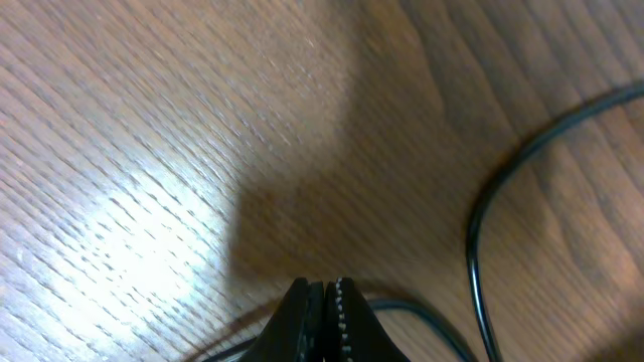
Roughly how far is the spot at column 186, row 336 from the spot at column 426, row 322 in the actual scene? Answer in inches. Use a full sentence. From the spot at column 186, row 336 to the spot at column 426, row 322 it is 3.3 in.
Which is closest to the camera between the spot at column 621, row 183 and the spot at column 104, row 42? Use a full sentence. From the camera's viewpoint, the closer of the spot at column 621, row 183 and the spot at column 104, row 42 is the spot at column 104, row 42.
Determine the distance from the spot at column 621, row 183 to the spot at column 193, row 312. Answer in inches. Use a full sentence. From the spot at column 621, row 183 to the spot at column 193, row 312 it is 6.4 in.
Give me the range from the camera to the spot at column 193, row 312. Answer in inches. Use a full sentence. The spot at column 193, row 312 appears at a camera distance of 4.2 in.
